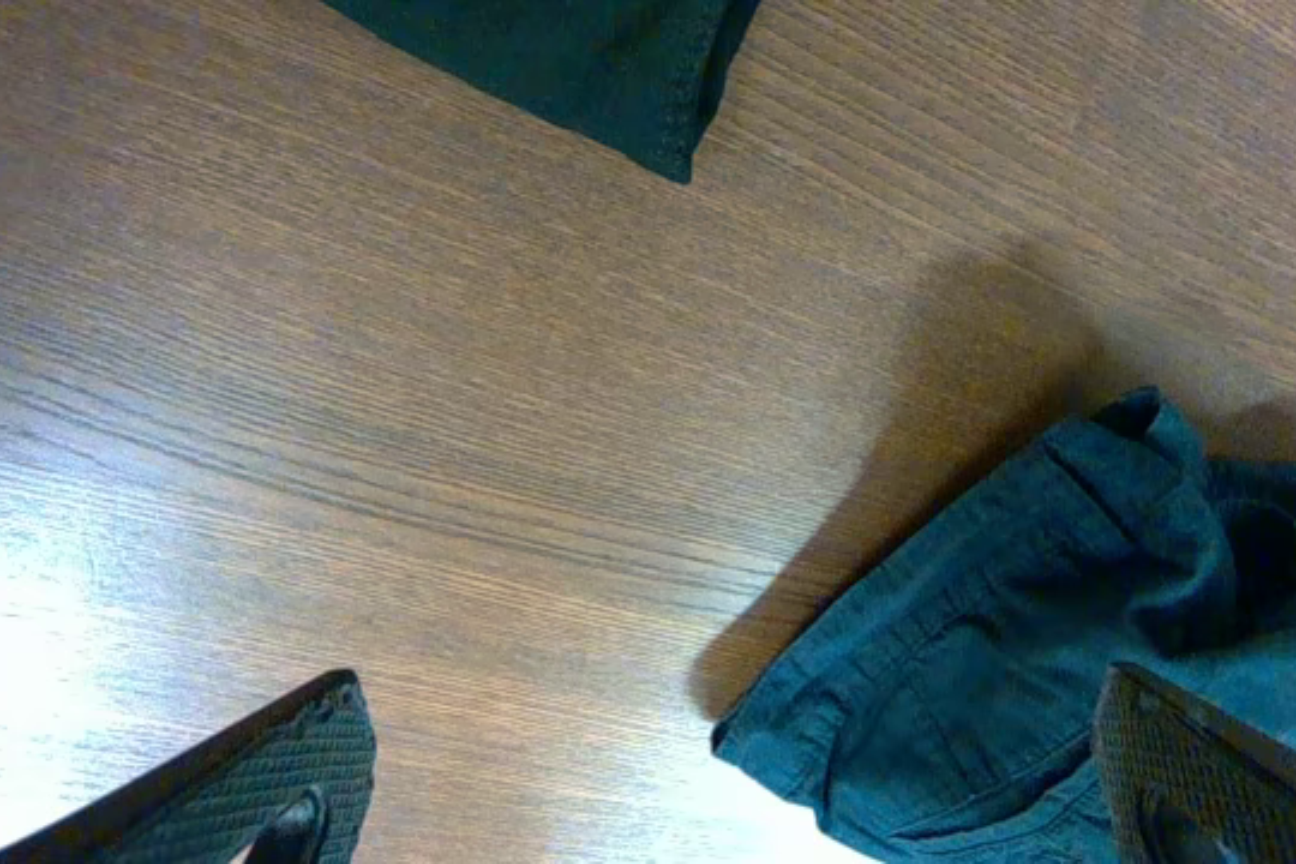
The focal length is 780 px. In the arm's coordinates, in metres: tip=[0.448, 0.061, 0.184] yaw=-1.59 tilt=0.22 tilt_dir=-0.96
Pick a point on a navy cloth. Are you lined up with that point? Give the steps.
Navy cloth: at (1294, 584)
Going straight down, the gripper lands at: (640, 354)
Offset right in the picture: about 0.251 m
Offset up in the picture: about -0.088 m
Picture right, in the arm's axes = (cos(yaw), sin(yaw)) = (cos(-1.59), sin(-1.59)) = (-0.019, -1.000)
Picture up, in the arm's axes = (-sin(yaw), cos(yaw)) = (1.000, -0.019)
Move = offset right * picture right + offset up * picture up = 0.251 * (-0.019, -1.000) + (-0.088) * (1.000, -0.019) = (-0.093, -0.249) m
Target = tip + move = (0.448, 0.061) + (-0.093, -0.249) = (0.355, -0.188) m
Length of the move = sqrt((-0.093)^2 + (-0.249)^2) = 0.266 m
Lined up (within 0.02 m)? 0.266 >= 0.02, so no
